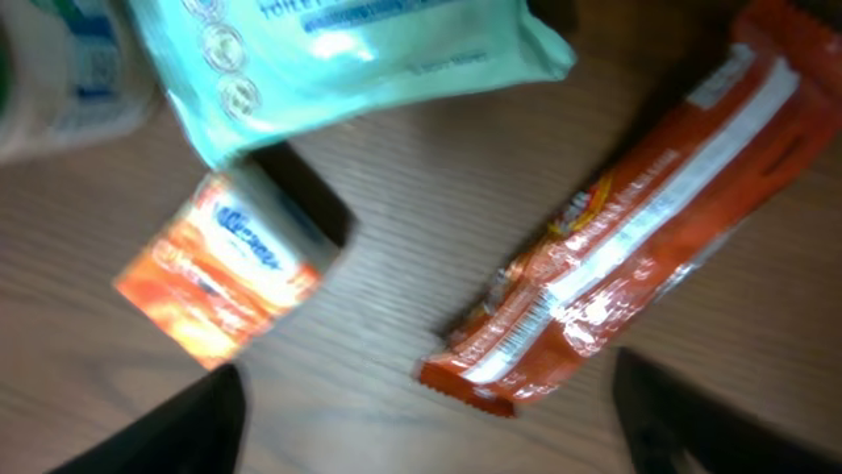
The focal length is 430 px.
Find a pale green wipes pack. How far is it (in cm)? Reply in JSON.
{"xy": [276, 66], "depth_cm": 12.6}
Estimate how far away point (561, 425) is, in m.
0.203
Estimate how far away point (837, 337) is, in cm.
17.1
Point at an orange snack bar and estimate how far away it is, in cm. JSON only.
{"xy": [734, 142], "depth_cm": 12.6}
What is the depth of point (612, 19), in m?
0.138
